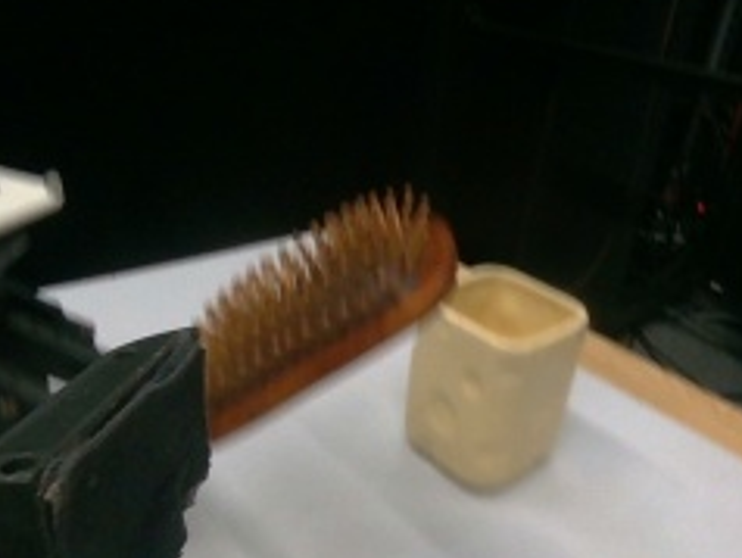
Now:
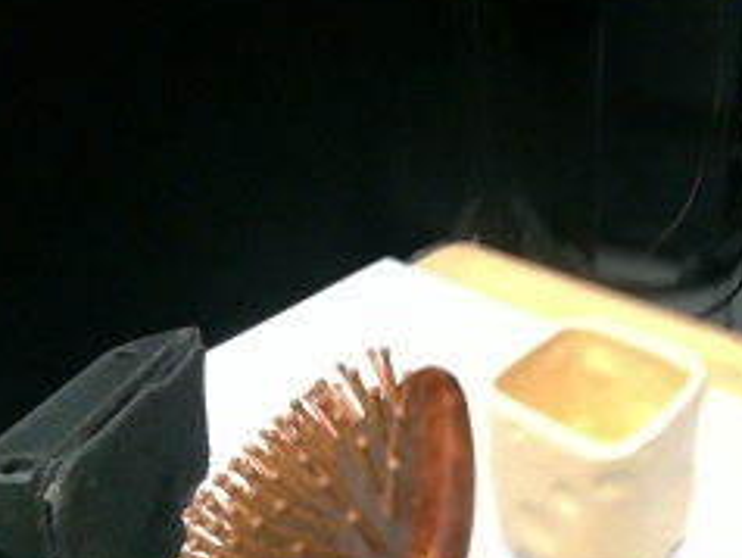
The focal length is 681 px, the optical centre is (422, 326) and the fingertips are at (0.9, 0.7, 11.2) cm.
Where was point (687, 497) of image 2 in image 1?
[557, 425]
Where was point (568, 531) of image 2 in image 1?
[466, 415]
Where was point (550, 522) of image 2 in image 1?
[453, 407]
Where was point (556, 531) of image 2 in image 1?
[456, 416]
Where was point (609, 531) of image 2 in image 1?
[498, 417]
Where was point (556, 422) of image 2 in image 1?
[475, 322]
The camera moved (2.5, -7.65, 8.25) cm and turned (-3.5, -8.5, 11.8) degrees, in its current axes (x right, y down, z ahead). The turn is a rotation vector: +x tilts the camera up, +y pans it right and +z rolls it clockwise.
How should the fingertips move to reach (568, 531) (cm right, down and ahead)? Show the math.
In image 1: (466, 415)
Lens distortion: small
With the camera's turn undone = (466, 415) rotated by (3.5, 8.5, -11.8) degrees = (581, 353)
Parallax in y = 353 − 531 = -178 px
Pixels from centre = 353 − 326 = 27 px
Depth = (focal length × move down − pixels from centre × move ahead) ÷ parallax = (681 × (-7.65) − 27 × 8.25) ÷ (-178) = (-5209.65 − 222.75) ÷ (-178) = -5432.4 ÷ (-178) = 30.5 cm
Right of the camera = (x − centre x) × depth ÷ focal length = (568 − 422) × 30.5 ÷ 681 = 6.5 cm
Down from the camera = (y − centre y) × depth ÷ focal length = (531 − 326) × 30.5 ÷ 681 = 9.2 cm
From the fingertips = (right, down, depth) − fingertips = (6.5, 9.2, 30.5) − (0.9, 0.7, 11.2) = (5.6, 8.5, 19.3) cm
Between the fingers? no
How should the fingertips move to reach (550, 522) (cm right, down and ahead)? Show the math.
In image 1: (453, 407)
Lens distortion: small
With the camera's turn undone = (453, 407) rotated by (3.5, 8.5, -11.8) degrees = (567, 348)
Parallax in y = 348 − 522 = -174 px
Pixels from centre = 348 − 326 = 22 px
Depth = (focal length × move down − pixels from centre × move ahead) ÷ parallax = (681 × (-7.65) − 22 × 8.25) ÷ (-174) = (-5209.65 − 181.5) ÷ (-174) = -5391.15 ÷ (-174) = 31.0 cm
Right of the camera = (x − centre x) × depth ÷ focal length = (550 − 422) × 31.0 ÷ 681 = 5.8 cm
Down from the camera = (y − centre y) × depth ÷ focal length = (522 − 326) × 31.0 ÷ 681 = 8.9 cm
From the fingertips = (right, down, depth) − fingertips = (5.8, 8.9, 31.0) − (0.9, 0.7, 11.2) = (4.9, 8.2, 19.8) cm
Between the fingers? no
